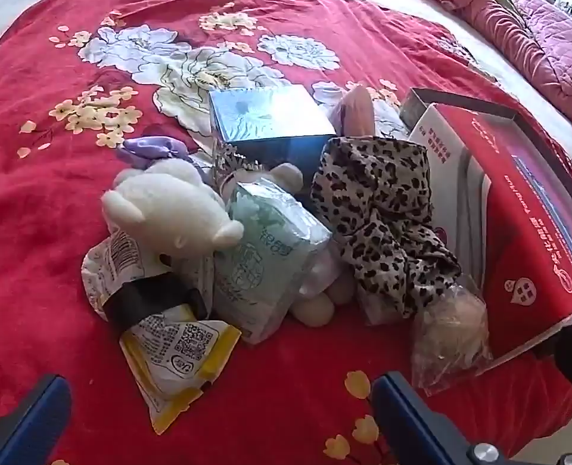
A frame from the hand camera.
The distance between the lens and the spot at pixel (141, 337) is 153 millimeters.
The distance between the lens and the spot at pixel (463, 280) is 214 millimeters.
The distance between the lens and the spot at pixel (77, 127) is 277 millimeters.
